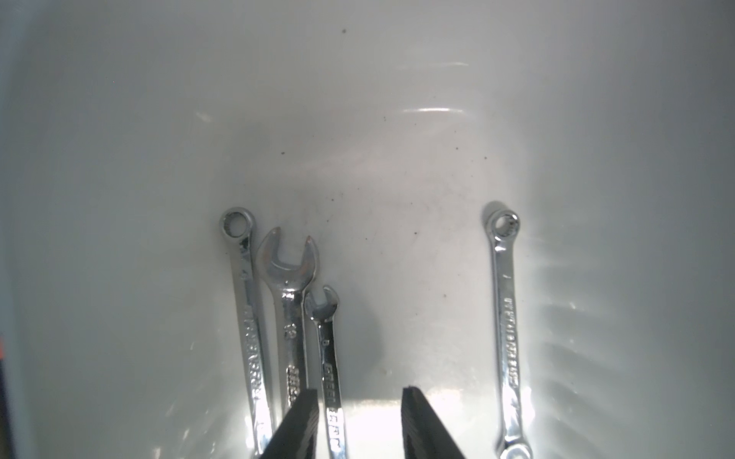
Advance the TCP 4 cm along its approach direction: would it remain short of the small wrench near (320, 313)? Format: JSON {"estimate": false}
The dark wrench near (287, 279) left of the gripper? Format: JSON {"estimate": true}
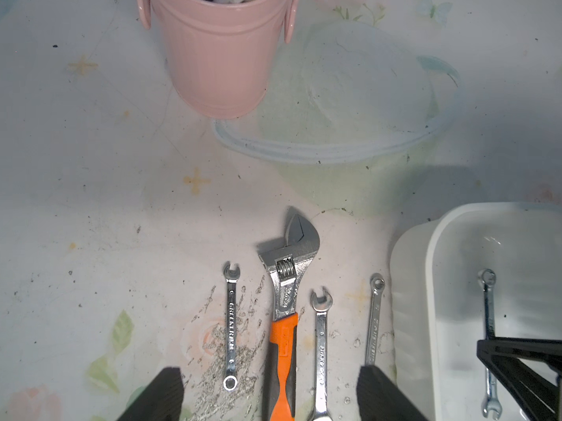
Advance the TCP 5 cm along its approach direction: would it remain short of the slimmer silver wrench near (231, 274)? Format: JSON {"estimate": true}
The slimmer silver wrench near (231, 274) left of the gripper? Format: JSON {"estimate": true}
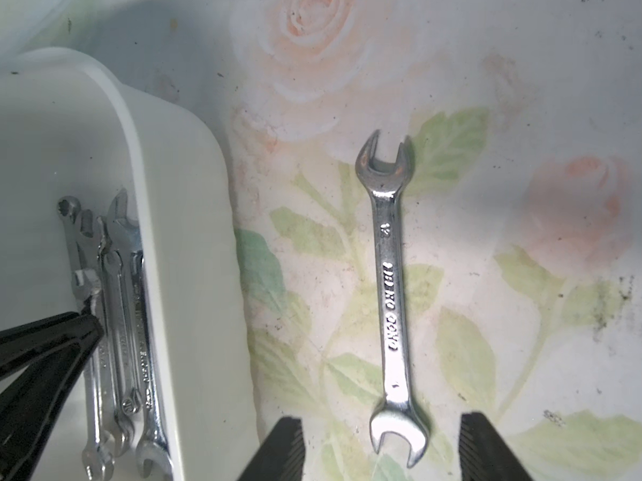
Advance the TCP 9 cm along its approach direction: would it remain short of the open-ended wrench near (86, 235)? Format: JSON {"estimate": true}
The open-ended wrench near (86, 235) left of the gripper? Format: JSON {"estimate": true}
